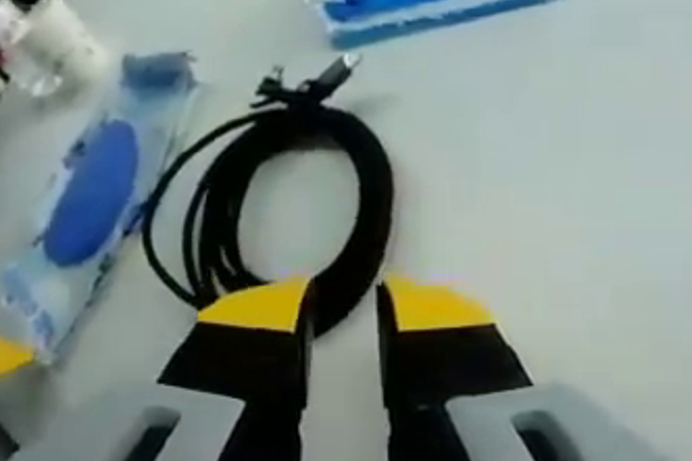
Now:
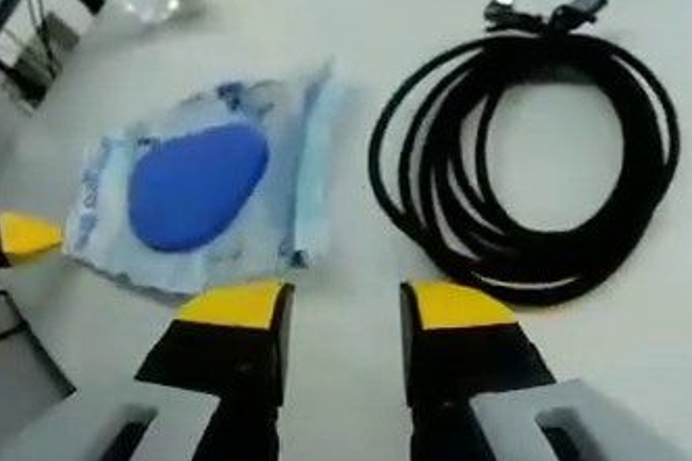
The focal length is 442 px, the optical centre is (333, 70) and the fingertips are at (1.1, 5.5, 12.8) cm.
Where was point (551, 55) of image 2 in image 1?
[306, 125]
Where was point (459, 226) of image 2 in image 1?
[224, 284]
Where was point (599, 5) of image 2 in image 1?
[343, 76]
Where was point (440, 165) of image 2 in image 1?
[212, 232]
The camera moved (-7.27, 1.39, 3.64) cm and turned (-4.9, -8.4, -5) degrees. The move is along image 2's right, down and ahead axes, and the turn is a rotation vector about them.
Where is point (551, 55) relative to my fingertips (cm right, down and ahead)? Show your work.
In image 1: (306, 125)
Lens distortion: too large to triangulate
Depth by eye ≈ 16.4 cm
Right of the camera ≈ 8.8 cm
Down from the camera ≈ -0.6 cm
From the fingertips = (right, down, depth) - fingertips = (8.8, -0.6, 16.4) - (1.1, 5.5, 12.8) = (7.7, -6.1, 3.6) cm
Between the fingers? no
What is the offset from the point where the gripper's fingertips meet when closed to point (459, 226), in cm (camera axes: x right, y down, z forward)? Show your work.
In image 1: (224, 284)
Lens distortion: too large to triangulate
Depth by eye ≈ 14.7 cm
Right of the camera ≈ 4.5 cm
Down from the camera ≈ 5.6 cm
From the fingertips = (right, down, depth) - fingertips = (4.5, 5.6, 14.7) - (1.1, 5.5, 12.8) = (3.4, 0.1, 1.9) cm
Between the fingers? no
